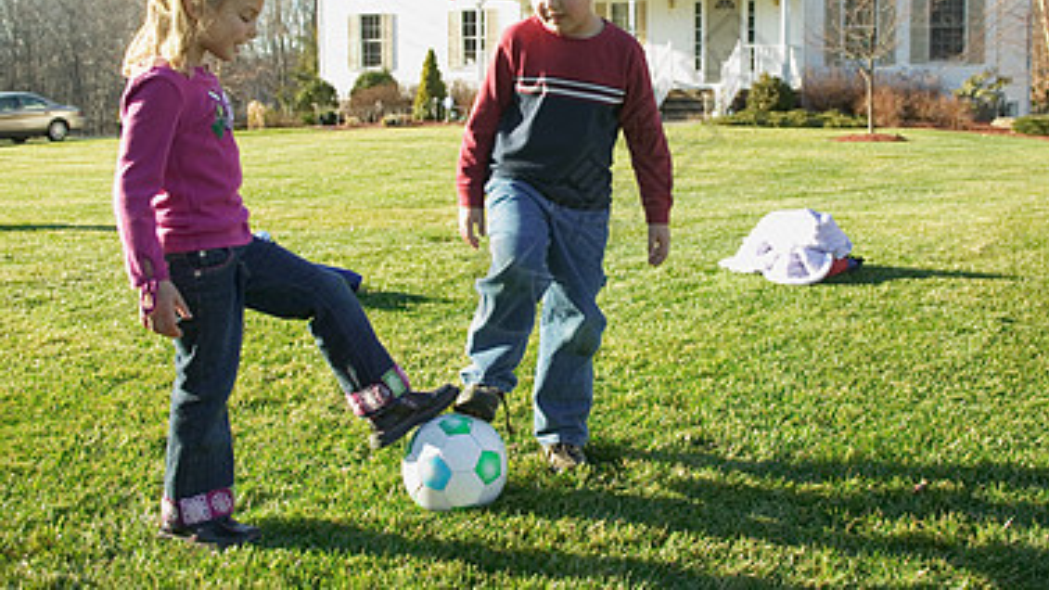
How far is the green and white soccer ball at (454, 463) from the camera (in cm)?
283.2
